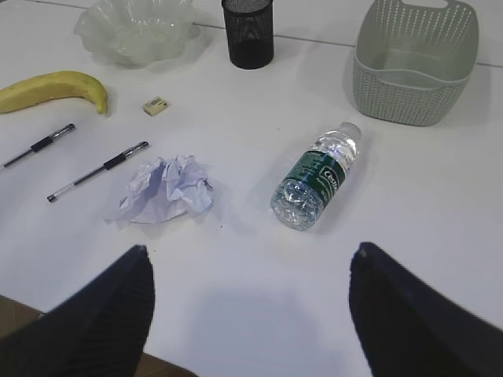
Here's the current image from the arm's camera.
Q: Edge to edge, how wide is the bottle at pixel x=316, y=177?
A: 5.9 centimeters.
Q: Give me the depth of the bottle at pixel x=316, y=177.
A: 44.0 centimeters.
